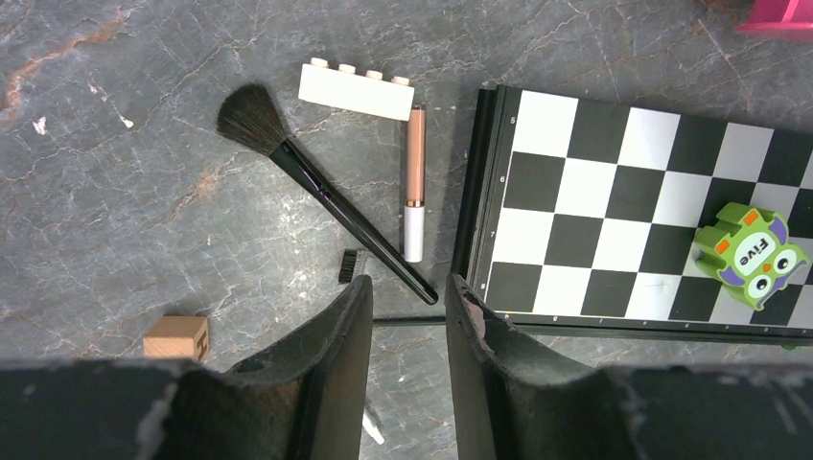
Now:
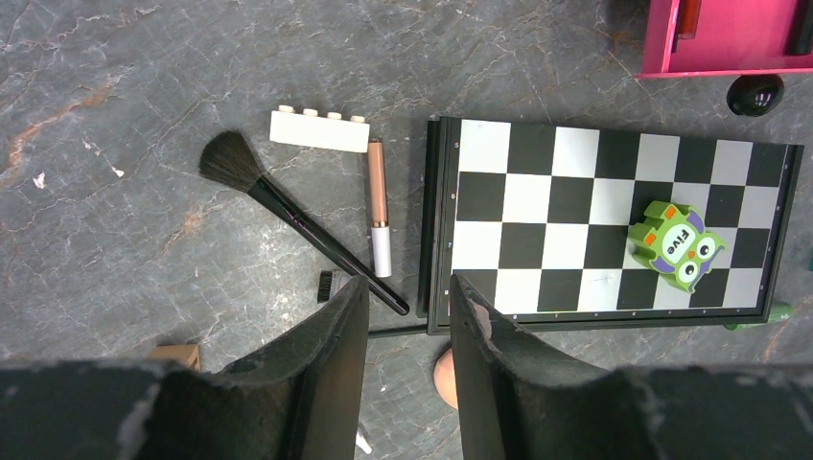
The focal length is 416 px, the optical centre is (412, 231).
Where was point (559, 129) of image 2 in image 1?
[633, 111]
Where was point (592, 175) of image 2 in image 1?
[664, 168]
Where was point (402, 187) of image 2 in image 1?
[442, 163]
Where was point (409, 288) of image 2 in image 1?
[440, 276]
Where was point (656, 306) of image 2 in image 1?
[713, 319]
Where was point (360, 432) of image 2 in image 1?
[373, 423]
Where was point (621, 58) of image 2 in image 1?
[713, 30]
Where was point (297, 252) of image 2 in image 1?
[320, 227]
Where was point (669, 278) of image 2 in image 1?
[735, 291]
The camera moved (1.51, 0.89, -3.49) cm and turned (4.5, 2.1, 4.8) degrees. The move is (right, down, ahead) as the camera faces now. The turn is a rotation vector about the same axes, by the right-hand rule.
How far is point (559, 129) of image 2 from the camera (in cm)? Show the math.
In image 1: (633, 111)
Lens distortion: small
With the camera's turn undone = (633, 111) rotated by (-4.5, -2.1, -4.8) degrees = (601, 131)
Shift in x = 601 − 559 = 42 px
Pixels from centre = 601 − 412 = 189 px
Depth = (focal length × move right − pixels from centre × move ahead) ÷ shift = (416 × 1.51 − 189 × (-3.49)) ÷ 42 = (628.16 − (-659.61)) ÷ 42 = 1287.77 ÷ 42 = 30.7 cm
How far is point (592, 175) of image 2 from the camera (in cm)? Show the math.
In image 1: (664, 168)
Lens distortion: small
With the camera's turn undone = (664, 168) rotated by (-4.5, -2.1, -4.8) degrees = (637, 183)
Shift in x = 637 − 592 = 45 px
Pixels from centre = 637 − 412 = 225 px
Depth = (focal length × move right − pixels from centre × move ahead) ÷ shift = (416 × 1.51 − 225 × (-3.49)) ÷ 45 = (628.16 − (-785.25)) ÷ 45 = 1413.41 ÷ 45 = 31.4 cm
